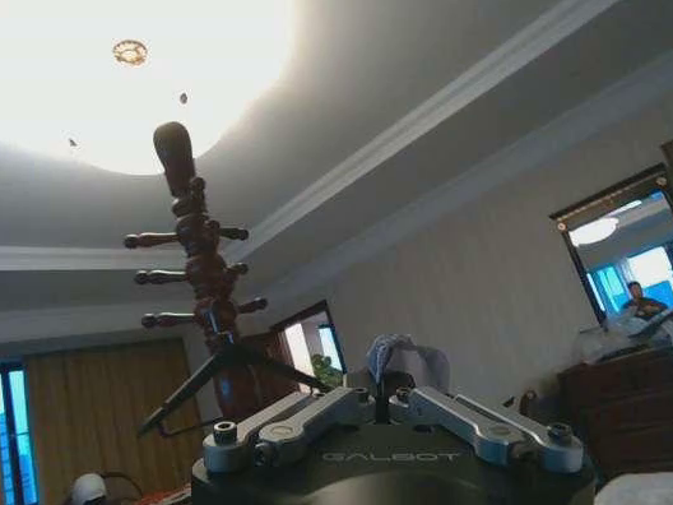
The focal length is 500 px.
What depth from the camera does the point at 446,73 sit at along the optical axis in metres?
2.777

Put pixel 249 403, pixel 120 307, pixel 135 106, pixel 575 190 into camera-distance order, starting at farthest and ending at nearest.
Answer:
pixel 120 307, pixel 575 190, pixel 135 106, pixel 249 403

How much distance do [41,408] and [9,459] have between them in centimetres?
46.0

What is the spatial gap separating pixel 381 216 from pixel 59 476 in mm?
3655

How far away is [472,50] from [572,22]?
50.0 cm

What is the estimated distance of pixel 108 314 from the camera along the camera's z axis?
14.816 feet

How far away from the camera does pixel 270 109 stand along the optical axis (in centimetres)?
266.2

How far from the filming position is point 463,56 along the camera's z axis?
8.780 ft

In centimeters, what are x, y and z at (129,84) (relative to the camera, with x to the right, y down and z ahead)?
(-87.9, -71.2, 215.3)

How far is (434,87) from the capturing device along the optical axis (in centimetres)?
287.9

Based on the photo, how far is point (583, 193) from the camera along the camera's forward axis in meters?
3.365

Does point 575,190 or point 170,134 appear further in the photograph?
point 575,190

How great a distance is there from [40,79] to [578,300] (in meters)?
3.316

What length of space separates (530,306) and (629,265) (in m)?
0.724

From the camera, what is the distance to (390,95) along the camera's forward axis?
9.288 ft

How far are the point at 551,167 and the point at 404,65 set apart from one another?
1523 mm

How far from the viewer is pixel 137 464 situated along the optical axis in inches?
191.10

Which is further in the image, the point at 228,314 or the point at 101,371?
the point at 101,371

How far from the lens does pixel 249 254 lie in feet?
13.934

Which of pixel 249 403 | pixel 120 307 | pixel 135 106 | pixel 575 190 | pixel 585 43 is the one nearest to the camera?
pixel 249 403

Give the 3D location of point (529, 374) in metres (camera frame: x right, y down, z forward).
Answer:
(1.417, 0.894, 3.590)

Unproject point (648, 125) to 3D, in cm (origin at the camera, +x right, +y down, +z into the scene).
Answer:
(197.3, -80.4, 310.3)

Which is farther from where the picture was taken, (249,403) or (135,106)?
(135,106)
